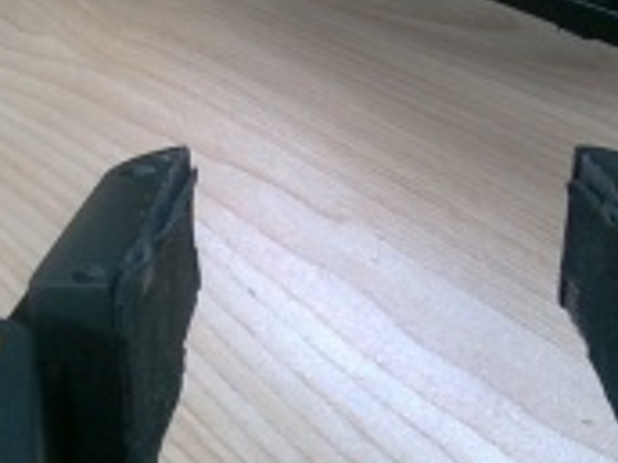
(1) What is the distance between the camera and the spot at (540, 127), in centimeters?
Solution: About 24.0 centimeters from the camera.
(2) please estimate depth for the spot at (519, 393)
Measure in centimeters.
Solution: Depth: 20.1 centimeters.
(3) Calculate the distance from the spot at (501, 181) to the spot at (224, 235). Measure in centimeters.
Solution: My estimate is 8.6 centimeters.
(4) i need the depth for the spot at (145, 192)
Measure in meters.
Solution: 0.084 meters.
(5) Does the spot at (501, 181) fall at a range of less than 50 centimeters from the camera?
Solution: Yes
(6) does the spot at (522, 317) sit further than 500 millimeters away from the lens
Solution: No
